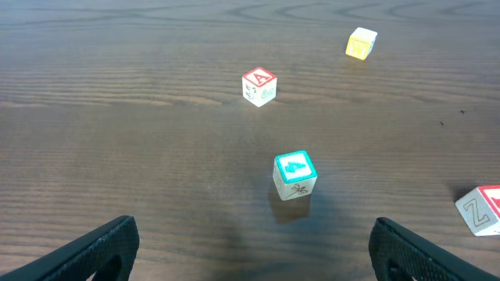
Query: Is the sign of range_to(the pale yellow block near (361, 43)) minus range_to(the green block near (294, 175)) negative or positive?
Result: positive
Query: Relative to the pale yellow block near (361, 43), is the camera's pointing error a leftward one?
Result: yes
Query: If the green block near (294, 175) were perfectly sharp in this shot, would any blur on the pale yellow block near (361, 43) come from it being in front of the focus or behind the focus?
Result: behind the focus
